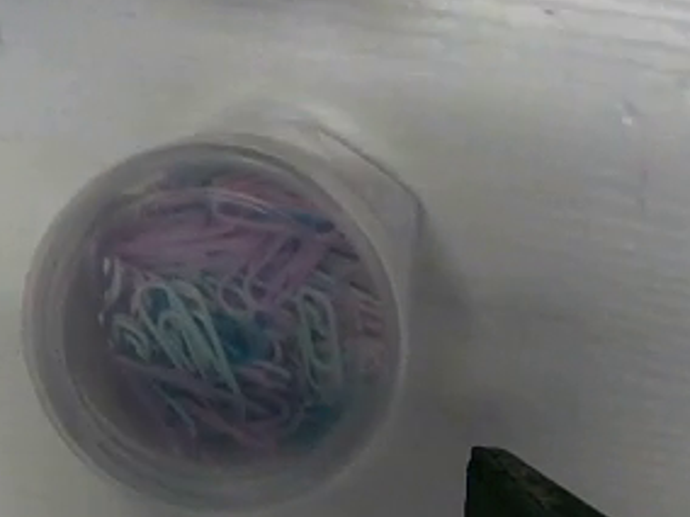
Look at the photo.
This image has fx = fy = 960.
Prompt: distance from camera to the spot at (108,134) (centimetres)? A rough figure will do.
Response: Approximately 19 centimetres

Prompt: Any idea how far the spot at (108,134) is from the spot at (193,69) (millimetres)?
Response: Approximately 22 millimetres

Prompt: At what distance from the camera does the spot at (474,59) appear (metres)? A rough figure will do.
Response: Approximately 0.18 metres

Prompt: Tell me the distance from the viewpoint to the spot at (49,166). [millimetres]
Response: Approximately 195 millimetres

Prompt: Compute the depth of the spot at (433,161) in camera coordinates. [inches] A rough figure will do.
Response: Approximately 7 inches

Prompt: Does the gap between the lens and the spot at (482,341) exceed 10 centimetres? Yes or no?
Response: Yes

